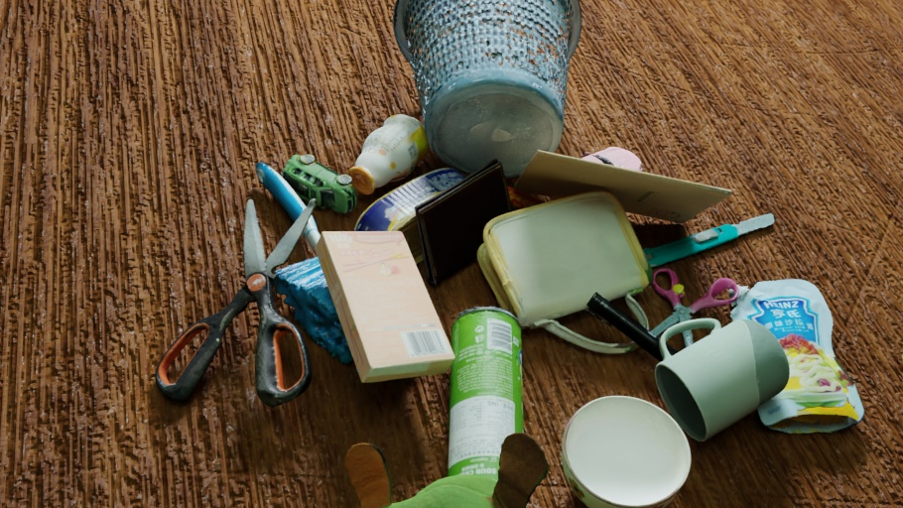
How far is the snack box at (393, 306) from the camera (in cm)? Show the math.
Endpoints: (358, 230), (410, 378)
True span ~ 14.4 cm
Span in the image = sqrt((410 - 358)**2 + (378 - 230)**2) = 157 px
Focal length ~ 910 px
Depth = focal length * true span / span in the image = 910 * 14.4 / 157 = 83.5 cm
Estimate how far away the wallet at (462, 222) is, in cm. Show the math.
Endpoints: (497, 160), (430, 284)
True span ~ 14.9 cm
Span in the image = sqrt((497 - 430)**2 + (284 - 160)**2) = 141 px
Depth = focal length * true span / span in the image = 910 * 14.9 / 141 = 96.2 cm
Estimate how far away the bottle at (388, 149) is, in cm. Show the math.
Endpoints: (353, 185), (422, 124)
True span ~ 10.5 cm
Span in the image = sqrt((422 - 353)**2 + (185 - 124)**2) = 92 px
Depth = focal length * true span / span in the image = 910 * 10.5 / 92 = 103.9 cm
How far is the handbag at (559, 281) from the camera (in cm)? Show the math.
Endpoints: (479, 266), (649, 266)
True span ~ 17.8 cm
Span in the image = 649 - 479 = 170 px
Depth = focal length * true span / span in the image = 910 * 17.8 / 170 = 95.3 cm
